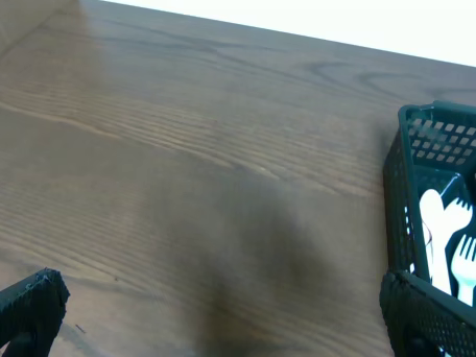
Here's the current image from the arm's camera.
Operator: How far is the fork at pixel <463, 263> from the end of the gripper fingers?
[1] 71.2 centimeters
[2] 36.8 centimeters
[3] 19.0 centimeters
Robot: [2]
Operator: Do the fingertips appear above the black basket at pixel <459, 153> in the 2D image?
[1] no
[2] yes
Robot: [1]
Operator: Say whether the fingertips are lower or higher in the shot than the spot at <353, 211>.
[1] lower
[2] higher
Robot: [1]
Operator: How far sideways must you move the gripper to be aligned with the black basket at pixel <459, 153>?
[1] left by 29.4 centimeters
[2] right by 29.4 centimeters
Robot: [2]
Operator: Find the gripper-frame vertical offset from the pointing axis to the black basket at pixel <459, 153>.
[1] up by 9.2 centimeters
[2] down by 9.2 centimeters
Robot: [2]
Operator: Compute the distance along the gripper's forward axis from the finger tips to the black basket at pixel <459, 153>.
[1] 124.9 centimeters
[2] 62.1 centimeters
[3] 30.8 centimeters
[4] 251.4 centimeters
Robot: [3]
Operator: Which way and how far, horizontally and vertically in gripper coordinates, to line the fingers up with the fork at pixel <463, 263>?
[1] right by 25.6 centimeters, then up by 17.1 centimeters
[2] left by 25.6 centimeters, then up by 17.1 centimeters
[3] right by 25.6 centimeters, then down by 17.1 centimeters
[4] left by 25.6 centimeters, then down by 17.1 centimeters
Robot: [3]
